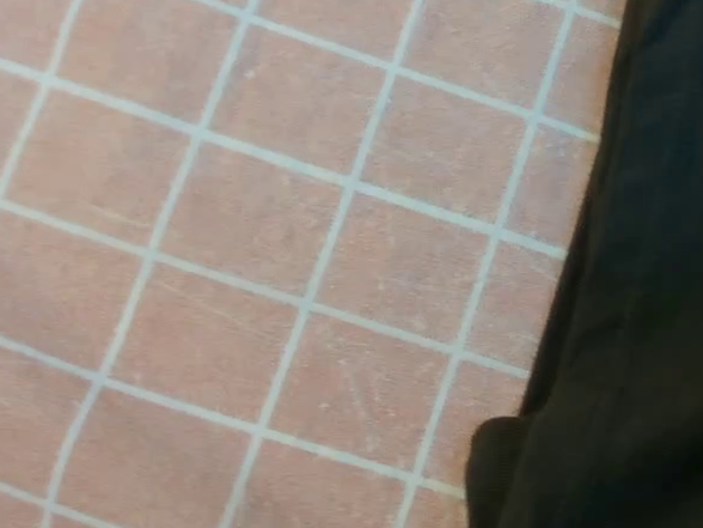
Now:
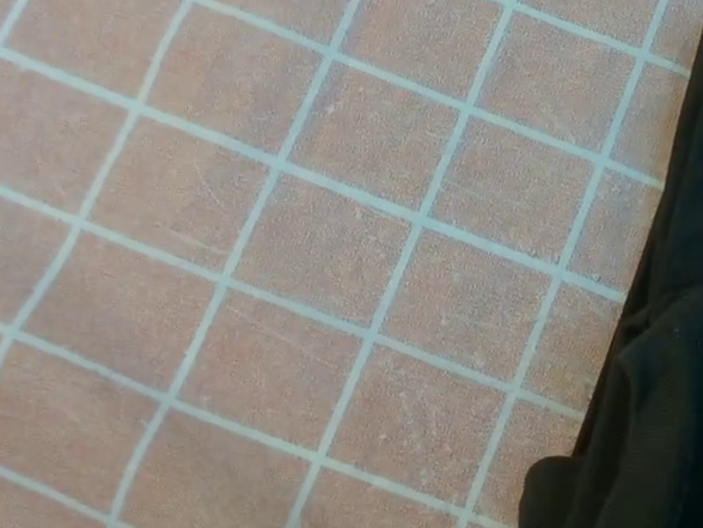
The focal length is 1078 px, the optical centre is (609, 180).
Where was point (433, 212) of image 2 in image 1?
[364, 176]
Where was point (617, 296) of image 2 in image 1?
[557, 252]
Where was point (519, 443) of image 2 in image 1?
[464, 405]
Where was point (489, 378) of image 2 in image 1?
[431, 341]
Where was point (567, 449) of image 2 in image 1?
[513, 408]
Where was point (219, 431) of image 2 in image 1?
[153, 409]
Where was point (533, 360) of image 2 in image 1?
[473, 321]
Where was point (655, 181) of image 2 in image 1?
[590, 135]
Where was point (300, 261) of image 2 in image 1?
[228, 232]
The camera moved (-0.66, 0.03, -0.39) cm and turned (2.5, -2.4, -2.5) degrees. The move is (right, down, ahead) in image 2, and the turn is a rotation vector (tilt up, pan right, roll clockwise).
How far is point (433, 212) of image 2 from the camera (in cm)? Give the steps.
In image 1: (364, 176)
Lens distortion: small
Without the rotation = (364, 176) rotated by (-2.5, 2.4, 2.5) degrees = (410, 213)
Disparity in x = 410 − 433 = -23 px
Pixels from centre = 410 − 609 = -199 px
Depth = (focal length × move right − pixels from centre × move ahead) ÷ disparity = (1078 × (-0.66) − (-199) × (-0.39)) ÷ (-23) = (-711.48 − 77.61) ÷ (-23) = -789.09 ÷ (-23) = 34.3 cm
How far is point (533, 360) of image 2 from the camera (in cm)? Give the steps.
In image 1: (473, 321)
Lens distortion: small
Without the rotation = (473, 321) rotated by (-2.5, 2.4, 2.5) degrees = (511, 363)
Disparity in x = 511 − 533 = -22 px
Pixels from centre = 511 − 609 = -98 px
Depth = (focal length × move right − pixels from centre × move ahead) ÷ disparity = (1078 × (-0.66) − (-98) × (-0.39)) ÷ (-22) = (-711.48 − 38.22) ÷ (-22) = -749.7 ÷ (-22) = 34.1 cm
